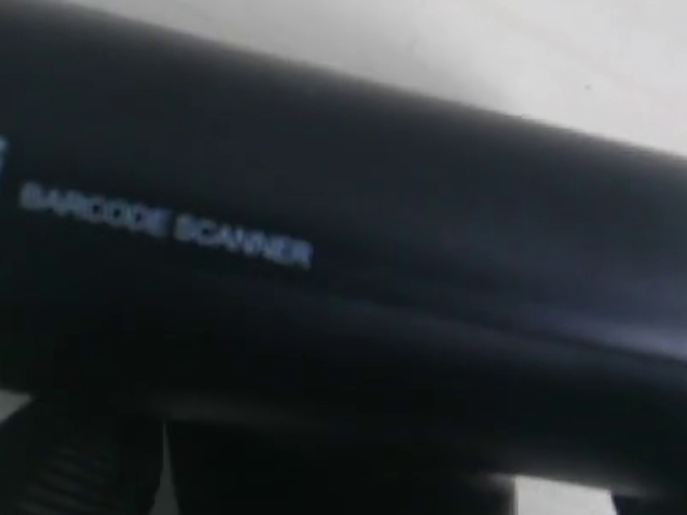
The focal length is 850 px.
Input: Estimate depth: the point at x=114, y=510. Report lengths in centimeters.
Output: I'd say 10.6 centimeters.
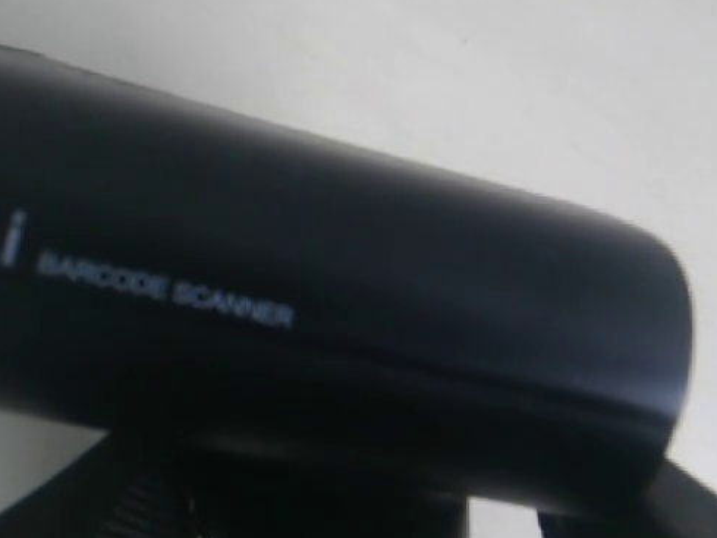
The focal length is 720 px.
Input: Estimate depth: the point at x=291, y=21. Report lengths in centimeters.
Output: I'd say 19.2 centimeters.
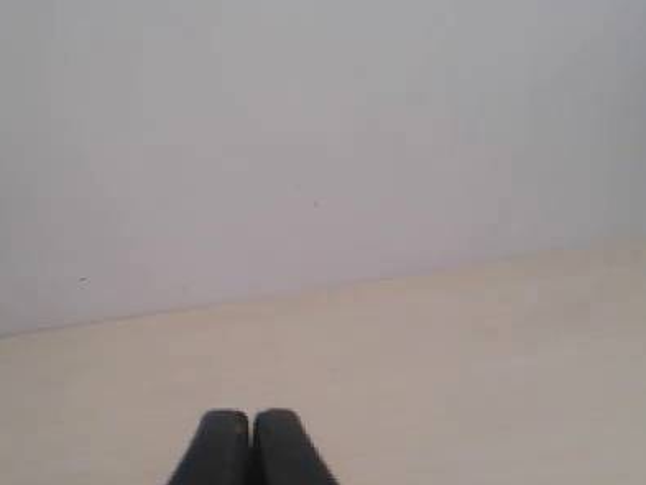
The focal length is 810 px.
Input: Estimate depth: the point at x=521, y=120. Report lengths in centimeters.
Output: I'd say 67.0 centimeters.
